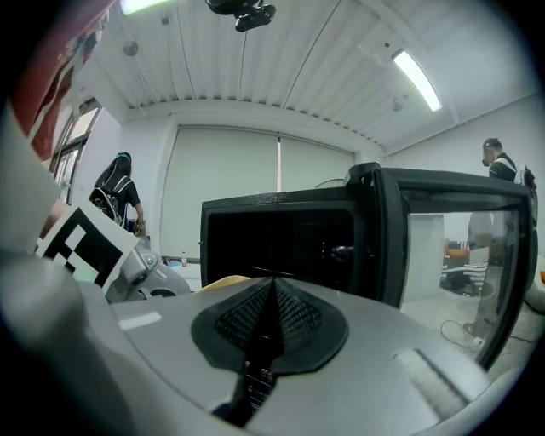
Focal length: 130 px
pixel column 285, row 112 depth value: 1.8 m
depth of pixel column 257, row 122: 1.8 m
pixel column 363, row 156 camera distance: 2.2 m
larger camera distance pixel column 311, row 130 or pixel column 164, row 171: pixel column 311, row 130
farther one between pixel column 361, row 166 and pixel column 190, row 137: pixel column 190, row 137
